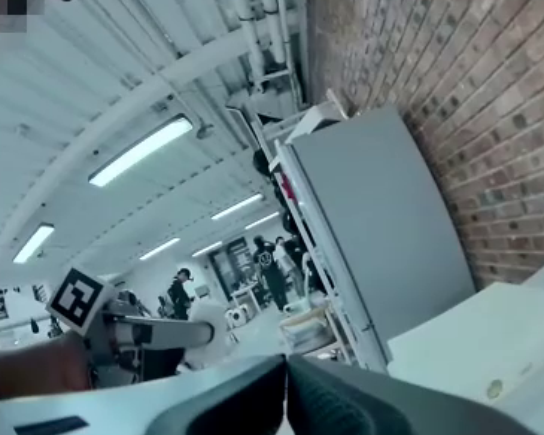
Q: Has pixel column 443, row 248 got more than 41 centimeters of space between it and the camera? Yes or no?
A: Yes.
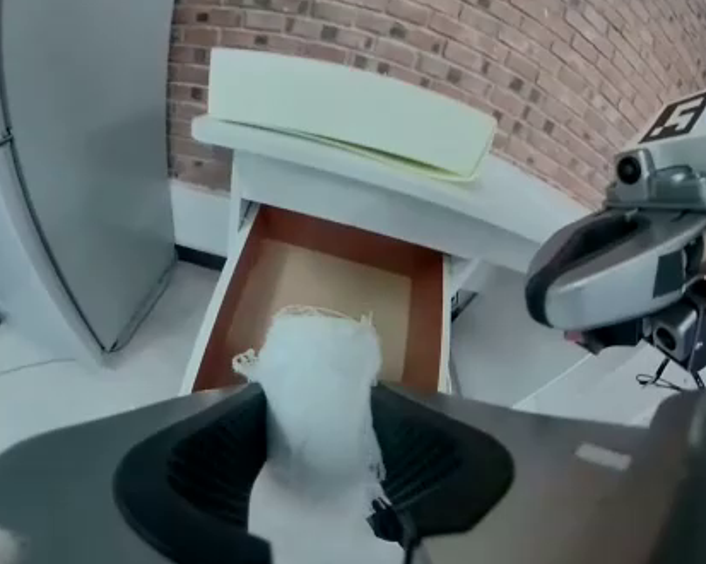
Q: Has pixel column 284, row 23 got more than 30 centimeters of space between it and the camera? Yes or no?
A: Yes.
